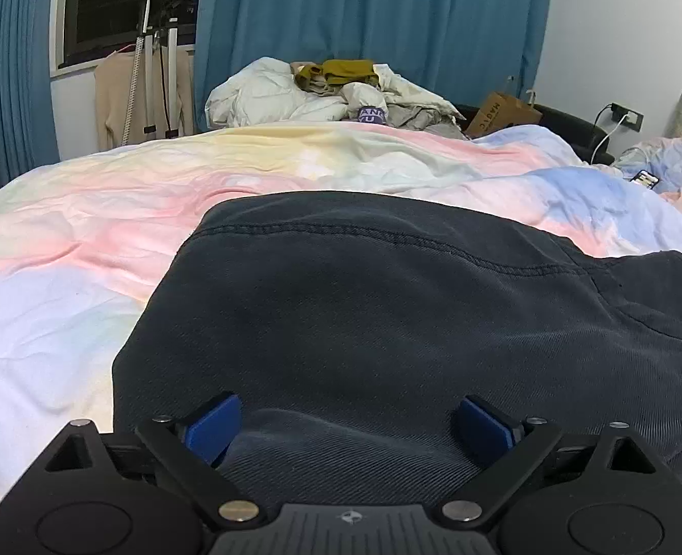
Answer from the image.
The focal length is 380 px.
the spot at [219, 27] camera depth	1275 millimeters
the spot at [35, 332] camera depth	208 millimeters
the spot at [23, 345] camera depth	195 millimeters
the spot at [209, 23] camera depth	1233 millimeters
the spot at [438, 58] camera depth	1598 millimeters
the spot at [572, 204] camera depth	435 millimeters
